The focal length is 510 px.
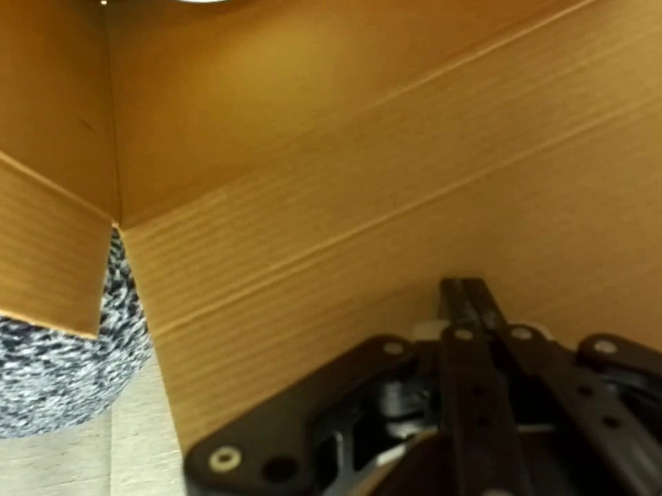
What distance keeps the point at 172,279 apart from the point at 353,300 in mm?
76

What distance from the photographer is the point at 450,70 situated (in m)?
0.20

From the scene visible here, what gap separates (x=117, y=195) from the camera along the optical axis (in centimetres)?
23.0

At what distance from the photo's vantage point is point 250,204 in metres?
0.21

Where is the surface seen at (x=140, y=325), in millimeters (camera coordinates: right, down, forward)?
(-129, 53, 356)

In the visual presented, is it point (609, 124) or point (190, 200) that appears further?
point (190, 200)

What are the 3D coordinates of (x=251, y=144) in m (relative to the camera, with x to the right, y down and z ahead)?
(-0.033, -0.044, 0.217)

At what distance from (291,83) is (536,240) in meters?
0.12

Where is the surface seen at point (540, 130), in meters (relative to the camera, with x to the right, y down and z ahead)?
(0.075, -0.042, 0.178)

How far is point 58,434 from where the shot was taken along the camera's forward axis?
880 millimetres

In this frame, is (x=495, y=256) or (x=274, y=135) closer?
(x=495, y=256)

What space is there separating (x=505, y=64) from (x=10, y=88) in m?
0.19

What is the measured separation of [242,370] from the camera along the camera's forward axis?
7.38 inches

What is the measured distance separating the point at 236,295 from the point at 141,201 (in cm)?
6.7

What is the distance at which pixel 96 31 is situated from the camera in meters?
0.27

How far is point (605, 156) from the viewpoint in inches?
6.65

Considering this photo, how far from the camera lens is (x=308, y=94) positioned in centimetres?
21.5

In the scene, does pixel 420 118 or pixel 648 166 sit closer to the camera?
pixel 648 166

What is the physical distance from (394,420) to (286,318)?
0.244 feet

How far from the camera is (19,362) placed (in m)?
0.30

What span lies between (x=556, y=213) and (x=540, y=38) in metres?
0.07
